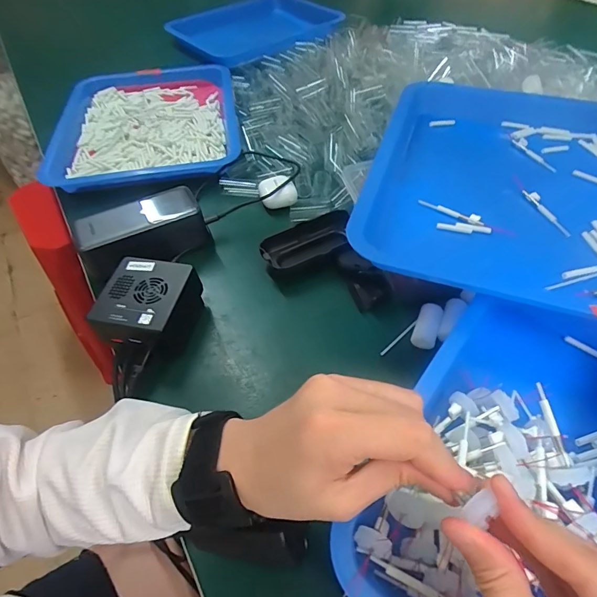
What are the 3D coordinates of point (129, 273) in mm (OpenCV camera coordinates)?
(-155, -23, 360)

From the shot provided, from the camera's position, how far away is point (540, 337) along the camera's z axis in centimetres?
33.2

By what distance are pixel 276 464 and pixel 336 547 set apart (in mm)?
76

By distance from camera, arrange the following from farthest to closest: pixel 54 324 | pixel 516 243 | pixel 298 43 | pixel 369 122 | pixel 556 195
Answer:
pixel 54 324 → pixel 298 43 → pixel 369 122 → pixel 556 195 → pixel 516 243

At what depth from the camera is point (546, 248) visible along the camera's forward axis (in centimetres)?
33.7

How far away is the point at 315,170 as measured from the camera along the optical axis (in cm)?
52.5

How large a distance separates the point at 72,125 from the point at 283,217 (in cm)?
39.1

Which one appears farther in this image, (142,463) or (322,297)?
(322,297)

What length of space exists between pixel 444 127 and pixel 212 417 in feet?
1.39

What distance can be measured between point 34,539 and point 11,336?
48.27 inches

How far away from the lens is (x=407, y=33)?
735mm

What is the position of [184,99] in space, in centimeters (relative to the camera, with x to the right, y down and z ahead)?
(-18.9, -33.2, 65.5)

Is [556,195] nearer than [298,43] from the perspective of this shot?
Yes

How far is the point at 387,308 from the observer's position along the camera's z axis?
384 mm

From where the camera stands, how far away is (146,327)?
323 mm

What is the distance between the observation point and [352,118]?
553 mm

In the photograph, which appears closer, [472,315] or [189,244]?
[472,315]

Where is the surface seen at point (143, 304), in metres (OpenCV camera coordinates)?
(-0.133, 0.005, 0.338)

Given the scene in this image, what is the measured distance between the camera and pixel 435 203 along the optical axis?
0.38m

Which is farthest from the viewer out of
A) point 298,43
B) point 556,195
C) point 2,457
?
point 298,43

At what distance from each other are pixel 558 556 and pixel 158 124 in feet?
2.18

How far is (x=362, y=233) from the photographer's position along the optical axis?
0.32m

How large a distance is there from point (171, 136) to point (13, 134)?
3.503 feet
